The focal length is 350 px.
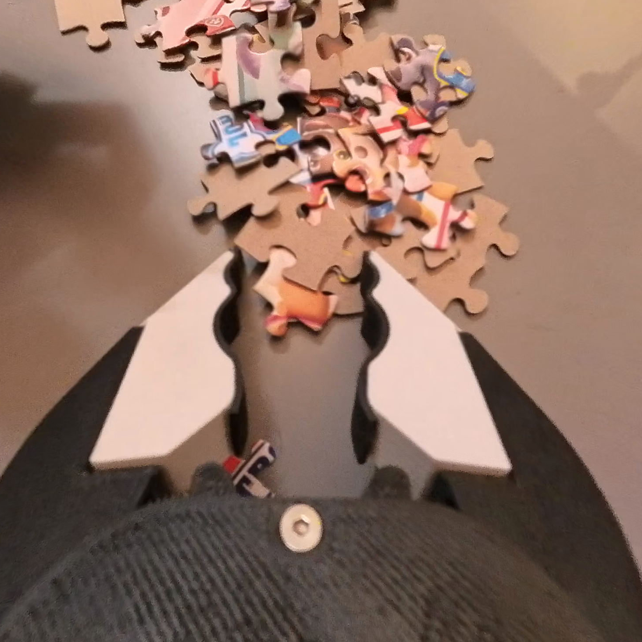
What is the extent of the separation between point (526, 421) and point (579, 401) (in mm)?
109

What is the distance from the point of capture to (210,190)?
0.506 feet

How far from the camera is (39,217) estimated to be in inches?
5.75

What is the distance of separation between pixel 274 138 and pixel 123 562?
161 mm

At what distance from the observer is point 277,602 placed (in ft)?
0.154

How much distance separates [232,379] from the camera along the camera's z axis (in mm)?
78

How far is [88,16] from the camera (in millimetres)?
161

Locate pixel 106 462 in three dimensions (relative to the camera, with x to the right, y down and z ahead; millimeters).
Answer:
(-38, 24, 63)

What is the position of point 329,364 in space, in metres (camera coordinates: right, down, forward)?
(0.002, 0.016, 0.150)

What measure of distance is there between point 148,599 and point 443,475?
0.048 meters

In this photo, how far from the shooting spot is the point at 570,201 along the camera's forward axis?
0.173 meters

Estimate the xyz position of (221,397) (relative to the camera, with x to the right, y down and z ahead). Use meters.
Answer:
(-0.021, 0.015, 0.074)

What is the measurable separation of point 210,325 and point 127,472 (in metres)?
0.039

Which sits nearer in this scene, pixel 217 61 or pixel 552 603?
pixel 552 603

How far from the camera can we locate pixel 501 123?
0.177m

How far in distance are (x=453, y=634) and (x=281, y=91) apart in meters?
0.184

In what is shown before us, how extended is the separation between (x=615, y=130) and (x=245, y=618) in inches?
9.88

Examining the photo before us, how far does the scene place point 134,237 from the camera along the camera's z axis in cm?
14.9

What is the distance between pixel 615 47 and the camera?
0.627 feet
